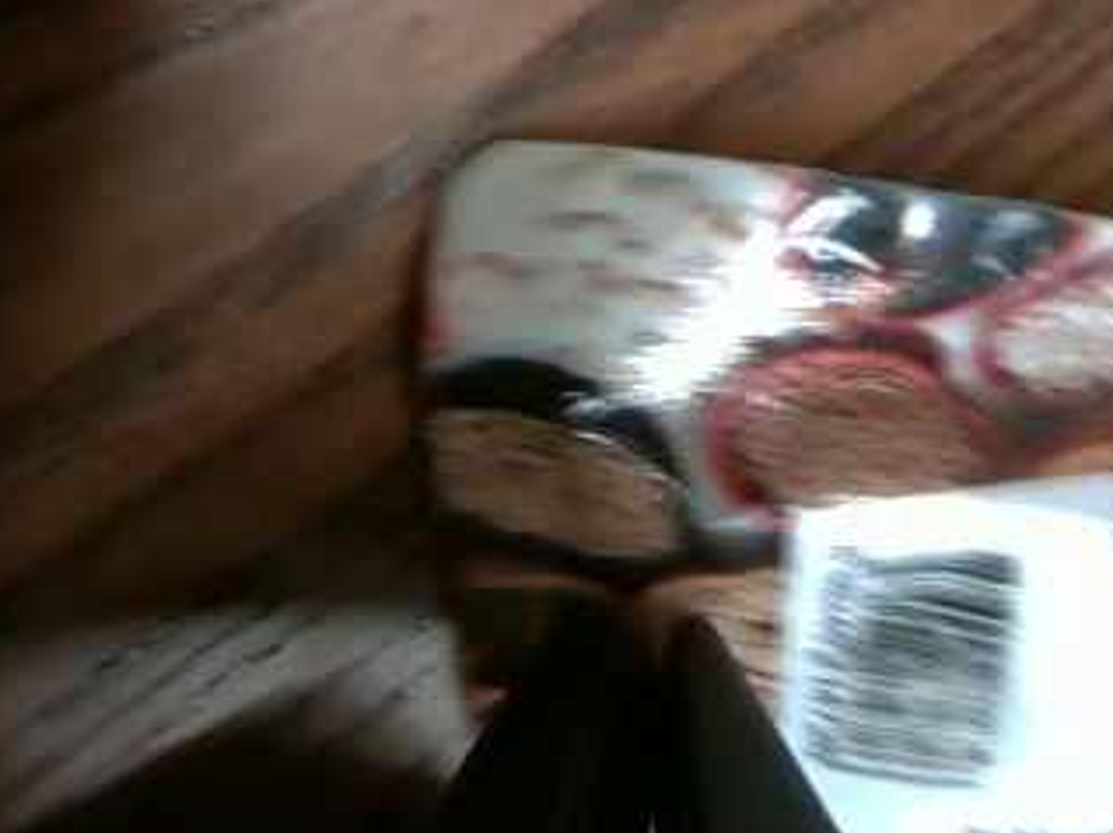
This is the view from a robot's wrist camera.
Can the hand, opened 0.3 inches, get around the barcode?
No
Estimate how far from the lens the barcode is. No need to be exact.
4 inches
